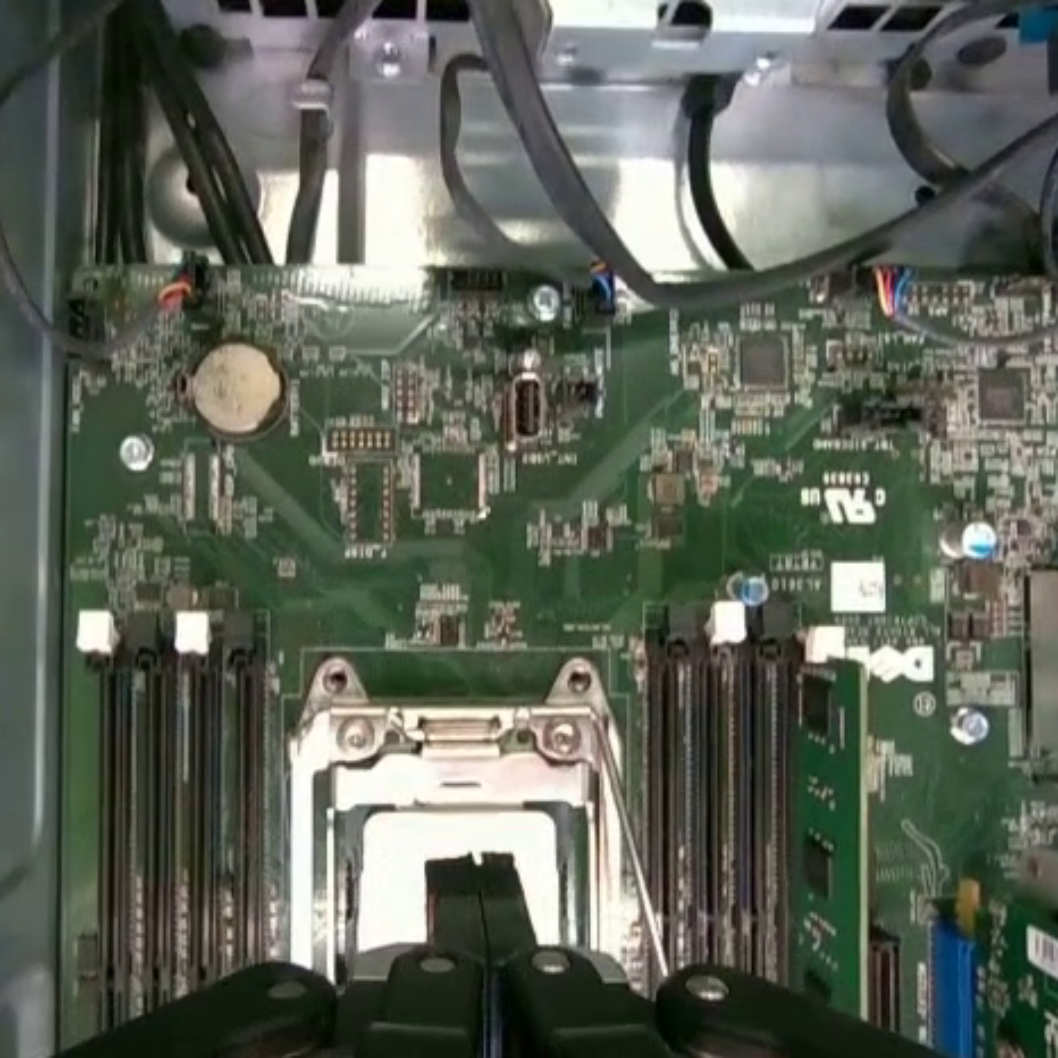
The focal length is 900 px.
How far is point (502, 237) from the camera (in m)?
0.226
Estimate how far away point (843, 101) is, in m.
0.229
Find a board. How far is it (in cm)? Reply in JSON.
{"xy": [468, 482], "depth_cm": 21.0}
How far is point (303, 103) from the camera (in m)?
0.222
